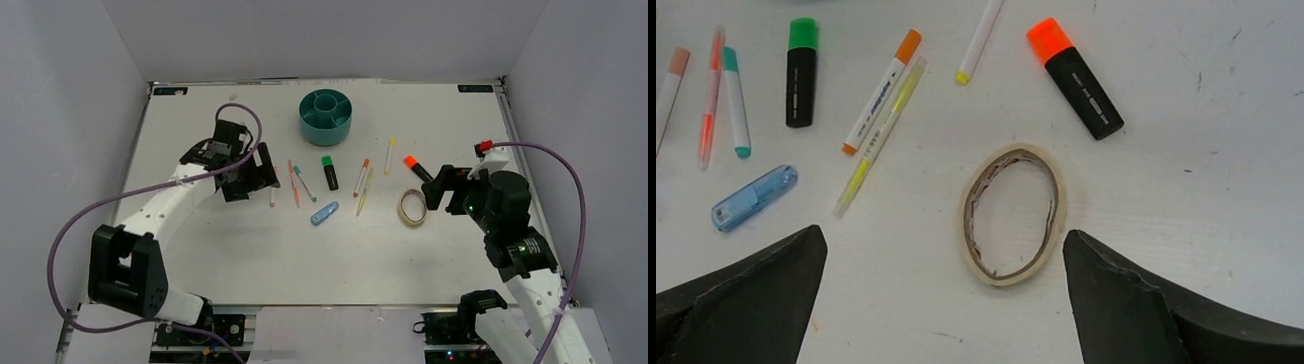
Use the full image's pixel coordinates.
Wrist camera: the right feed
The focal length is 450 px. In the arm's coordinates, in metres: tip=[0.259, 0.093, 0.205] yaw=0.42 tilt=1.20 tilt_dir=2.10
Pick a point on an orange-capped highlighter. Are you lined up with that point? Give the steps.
Orange-capped highlighter: at (1078, 80)
Where the gripper would land if it went straight down: (1025, 288)
Error right in the image ≈ 0.048 m
Error up in the image ≈ 0.149 m
Image right, in the arm's axes = (cos(yaw), sin(yaw)) = (cos(0.42), sin(0.42)) = (0.913, 0.408)
Image up, in the arm's axes = (-sin(yaw), cos(yaw)) = (-0.408, 0.913)
Move = error right * image right + error up * image up = 0.048 * (0.913, 0.408) + 0.149 * (-0.408, 0.913) = (-0.017, 0.156) m
New position = tip + move = (0.259, 0.093) + (-0.017, 0.156) = (0.242, 0.249) m
Distance to move = sqrt((-0.017)^2 + 0.156^2) = 0.157 m
Lined up (within 0.02 m)? 0.157 >= 0.02, so no
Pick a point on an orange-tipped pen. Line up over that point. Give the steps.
Orange-tipped pen: at (883, 93)
Where the gripper would land if it went straight down: (1025, 288)
Error right in the image ≈ -0.114 m
Error up in the image ≈ 0.165 m
Image right, in the arm's axes = (cos(yaw), sin(yaw)) = (cos(0.42), sin(0.42)) = (0.913, 0.408)
Image up, in the arm's axes = (-sin(yaw), cos(yaw)) = (-0.408, 0.913)
Move = error right * image right + error up * image up = -0.114 * (0.913, 0.408) + 0.165 * (-0.408, 0.913) = (-0.171, 0.104) m
New position = tip + move = (0.259, 0.093) + (-0.171, 0.104) = (0.088, 0.197) m
Distance to move = sqrt((-0.171)^2 + 0.104^2) = 0.200 m
Lined up before the move (within 0.02 m)? 0.200 >= 0.02, so no
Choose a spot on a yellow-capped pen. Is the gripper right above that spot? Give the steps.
Yellow-capped pen: at (984, 17)
Where the gripper would land if it went straight down: (1025, 288)
Error right in the image ≈ -0.025 m
Error up in the image ≈ 0.227 m
Image right, in the arm's axes = (cos(yaw), sin(yaw)) = (cos(0.42), sin(0.42)) = (0.913, 0.408)
Image up, in the arm's axes = (-sin(yaw), cos(yaw)) = (-0.408, 0.913)
Move = error right * image right + error up * image up = -0.025 * (0.913, 0.408) + 0.227 * (-0.408, 0.913) = (-0.115, 0.197) m
New position = tip + move = (0.259, 0.093) + (-0.115, 0.197) = (0.144, 0.290) m
Distance to move = sqrt((-0.115)^2 + 0.197^2) = 0.228 m
Lined up (within 0.02 m)? 0.228 >= 0.02, so no
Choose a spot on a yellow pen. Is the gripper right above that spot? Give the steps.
Yellow pen: at (878, 138)
Where the gripper would land if it went straight down: (1025, 288)
Error right in the image ≈ -0.116 m
Error up in the image ≈ 0.123 m
Image right, in the arm's axes = (cos(yaw), sin(yaw)) = (cos(0.42), sin(0.42)) = (0.913, 0.408)
Image up, in the arm's axes = (-sin(yaw), cos(yaw)) = (-0.408, 0.913)
Move = error right * image right + error up * image up = -0.116 * (0.913, 0.408) + 0.123 * (-0.408, 0.913) = (-0.156, 0.065) m
New position = tip + move = (0.259, 0.093) + (-0.156, 0.065) = (0.103, 0.158) m
Distance to move = sqrt((-0.156)^2 + 0.065^2) = 0.169 m
Lined up (within 0.02 m)? 0.169 >= 0.02, so no
